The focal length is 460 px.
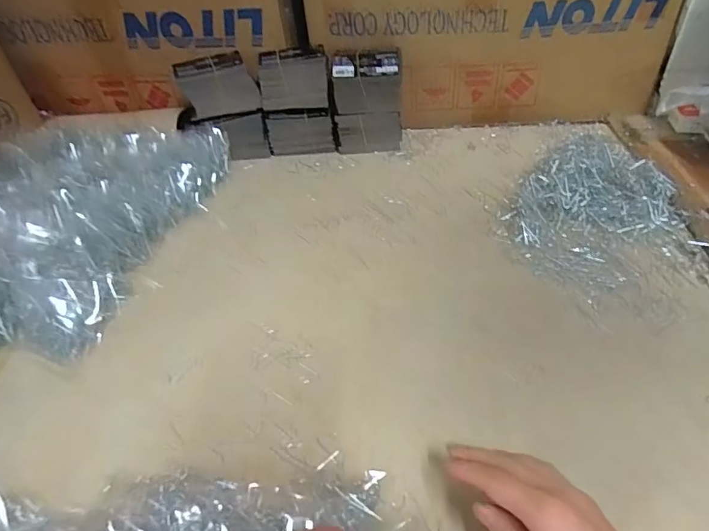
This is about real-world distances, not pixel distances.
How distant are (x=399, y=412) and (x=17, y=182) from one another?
58.5 cm

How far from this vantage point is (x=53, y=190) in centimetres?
62.6

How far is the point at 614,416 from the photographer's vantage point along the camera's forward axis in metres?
0.376

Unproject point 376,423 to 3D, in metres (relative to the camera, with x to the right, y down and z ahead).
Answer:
(0.020, 0.136, 0.394)

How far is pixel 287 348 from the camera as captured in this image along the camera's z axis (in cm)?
46.8

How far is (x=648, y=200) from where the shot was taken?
0.554 meters

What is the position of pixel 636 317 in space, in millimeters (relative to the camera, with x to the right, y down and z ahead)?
(296, 55, 453)

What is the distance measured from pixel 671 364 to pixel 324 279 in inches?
14.52

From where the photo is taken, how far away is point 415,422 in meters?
0.391

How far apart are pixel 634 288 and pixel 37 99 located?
0.944 metres

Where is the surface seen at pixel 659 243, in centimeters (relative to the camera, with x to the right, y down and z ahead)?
(37.9, -2.7, 53.3)

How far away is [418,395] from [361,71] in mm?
473

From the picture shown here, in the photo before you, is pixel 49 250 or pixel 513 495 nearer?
pixel 513 495

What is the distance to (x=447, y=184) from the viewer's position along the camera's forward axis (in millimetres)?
665

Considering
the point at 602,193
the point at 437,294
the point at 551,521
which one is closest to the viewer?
the point at 551,521

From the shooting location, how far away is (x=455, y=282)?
504mm

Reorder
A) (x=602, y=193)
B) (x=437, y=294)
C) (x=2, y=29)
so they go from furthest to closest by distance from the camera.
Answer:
(x=2, y=29)
(x=602, y=193)
(x=437, y=294)

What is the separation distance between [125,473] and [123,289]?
0.228 m

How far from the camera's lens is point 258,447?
0.389 m

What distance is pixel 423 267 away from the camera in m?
0.529

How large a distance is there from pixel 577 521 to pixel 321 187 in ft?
1.762

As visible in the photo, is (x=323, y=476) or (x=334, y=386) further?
(x=334, y=386)

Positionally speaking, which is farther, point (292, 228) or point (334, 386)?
point (292, 228)
